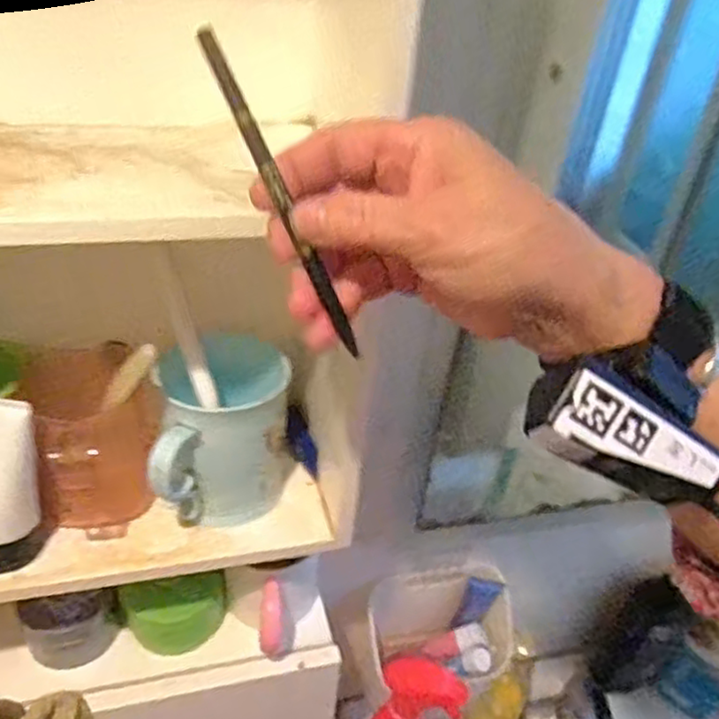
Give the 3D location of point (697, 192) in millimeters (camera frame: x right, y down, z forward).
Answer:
(636, -313, 1288)

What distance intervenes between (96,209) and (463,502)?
51.1 centimetres

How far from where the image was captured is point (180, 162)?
1.164ft

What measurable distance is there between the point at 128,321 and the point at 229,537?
0.558ft

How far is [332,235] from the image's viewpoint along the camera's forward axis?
257mm

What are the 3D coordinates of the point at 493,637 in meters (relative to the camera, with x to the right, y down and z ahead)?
(0.155, 0.322, 0.794)

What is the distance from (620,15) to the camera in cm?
137.5

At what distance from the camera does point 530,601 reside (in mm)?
988

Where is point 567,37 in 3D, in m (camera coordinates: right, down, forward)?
(0.457, -0.708, 1.505)

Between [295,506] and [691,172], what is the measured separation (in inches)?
44.80

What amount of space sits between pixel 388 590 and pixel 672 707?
1.532 ft

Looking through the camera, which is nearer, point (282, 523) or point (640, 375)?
point (640, 375)

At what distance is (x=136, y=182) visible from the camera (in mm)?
335

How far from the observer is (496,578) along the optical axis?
2.583 ft

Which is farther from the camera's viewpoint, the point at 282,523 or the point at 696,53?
the point at 696,53

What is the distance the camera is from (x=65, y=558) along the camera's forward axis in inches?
17.29

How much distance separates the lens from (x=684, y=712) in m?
0.905

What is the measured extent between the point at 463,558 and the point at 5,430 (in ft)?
1.805

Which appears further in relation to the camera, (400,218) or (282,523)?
(282,523)

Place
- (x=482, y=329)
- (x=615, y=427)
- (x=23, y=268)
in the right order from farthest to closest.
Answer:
1. (x=23, y=268)
2. (x=482, y=329)
3. (x=615, y=427)

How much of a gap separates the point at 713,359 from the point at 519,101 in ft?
0.816

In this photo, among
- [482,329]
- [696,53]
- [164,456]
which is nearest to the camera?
[482,329]

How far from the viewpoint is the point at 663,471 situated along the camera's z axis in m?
0.241
